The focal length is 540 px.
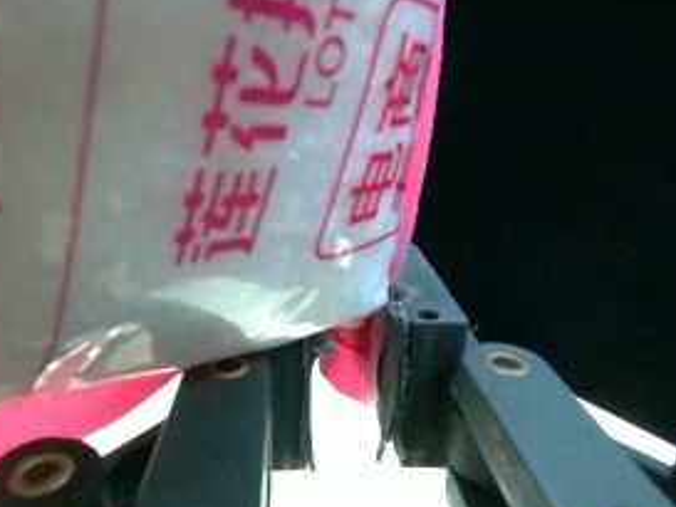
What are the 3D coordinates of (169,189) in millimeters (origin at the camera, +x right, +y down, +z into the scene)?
(-16, -6, 50)

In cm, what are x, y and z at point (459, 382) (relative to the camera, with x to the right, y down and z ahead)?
(1.7, 1.8, 7.6)

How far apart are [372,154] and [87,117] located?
0.104 feet

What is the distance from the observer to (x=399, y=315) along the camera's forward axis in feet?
0.25

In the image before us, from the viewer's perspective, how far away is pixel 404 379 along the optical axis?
78mm

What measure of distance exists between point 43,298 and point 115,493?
0.087 feet

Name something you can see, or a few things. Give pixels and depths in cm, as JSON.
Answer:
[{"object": "bag", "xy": [73, 132], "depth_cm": 4.2}]

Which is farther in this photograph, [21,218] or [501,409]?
[501,409]

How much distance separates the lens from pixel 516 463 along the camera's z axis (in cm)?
5.8

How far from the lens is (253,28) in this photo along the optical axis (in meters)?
0.04

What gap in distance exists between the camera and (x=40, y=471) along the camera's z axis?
0.06 metres

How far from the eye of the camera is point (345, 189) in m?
0.06

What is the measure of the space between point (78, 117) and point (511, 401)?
5.6 cm

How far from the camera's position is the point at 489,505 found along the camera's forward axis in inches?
2.82

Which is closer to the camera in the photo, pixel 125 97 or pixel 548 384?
pixel 125 97

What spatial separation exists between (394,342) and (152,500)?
0.131ft

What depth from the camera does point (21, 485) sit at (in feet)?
0.18
